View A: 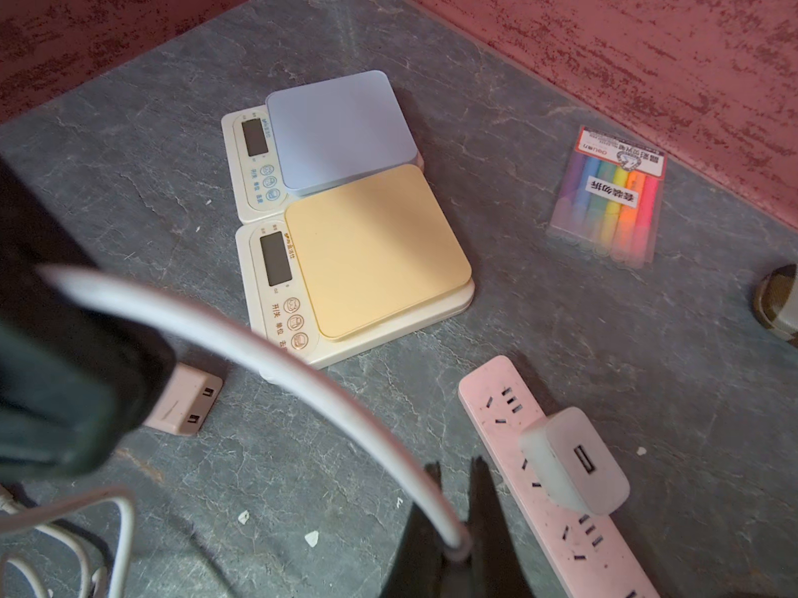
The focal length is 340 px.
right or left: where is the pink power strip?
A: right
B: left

A

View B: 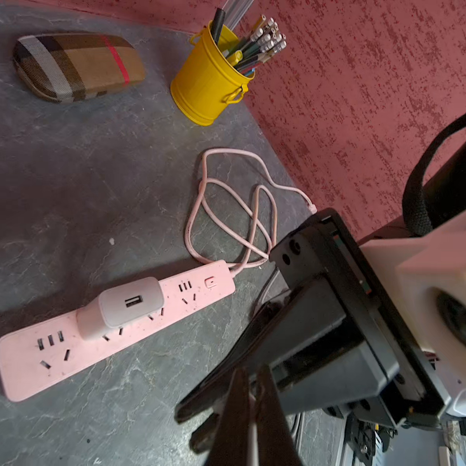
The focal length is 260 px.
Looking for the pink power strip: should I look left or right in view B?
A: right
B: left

B

